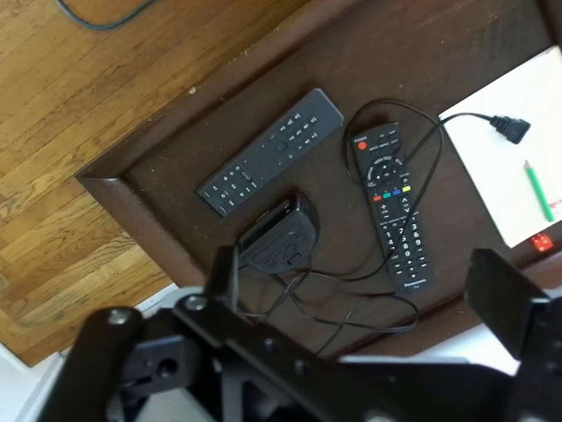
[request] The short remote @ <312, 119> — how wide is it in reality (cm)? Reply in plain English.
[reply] The true width of the short remote @ <312, 119> is 4.4cm.
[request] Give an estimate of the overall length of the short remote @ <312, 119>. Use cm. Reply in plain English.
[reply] The true length of the short remote @ <312, 119>, not its pixel size, is 17.0cm.
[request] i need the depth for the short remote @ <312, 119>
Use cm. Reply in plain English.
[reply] From where the picture was taken, the short remote @ <312, 119> is about 42.6cm away.
